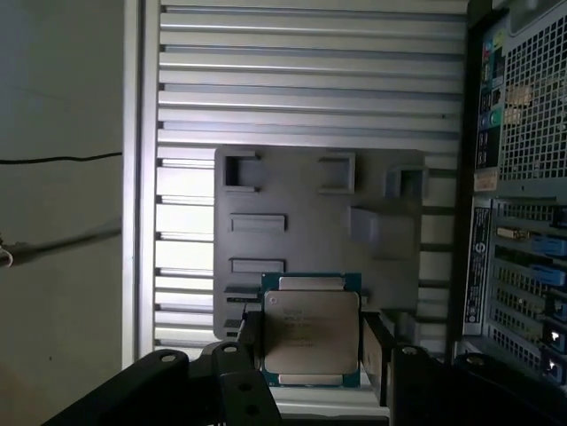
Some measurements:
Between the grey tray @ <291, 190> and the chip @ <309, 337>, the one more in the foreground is the chip.
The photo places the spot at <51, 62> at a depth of 1.202 m.
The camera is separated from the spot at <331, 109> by 0.366 m.
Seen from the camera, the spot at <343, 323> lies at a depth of 0.156 m.
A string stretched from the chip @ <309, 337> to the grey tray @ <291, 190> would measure 0.224 m.
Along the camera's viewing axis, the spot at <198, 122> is 0.371 m out.
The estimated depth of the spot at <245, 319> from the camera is 0.150 m.
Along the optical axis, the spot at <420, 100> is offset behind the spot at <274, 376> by 0.203 m.
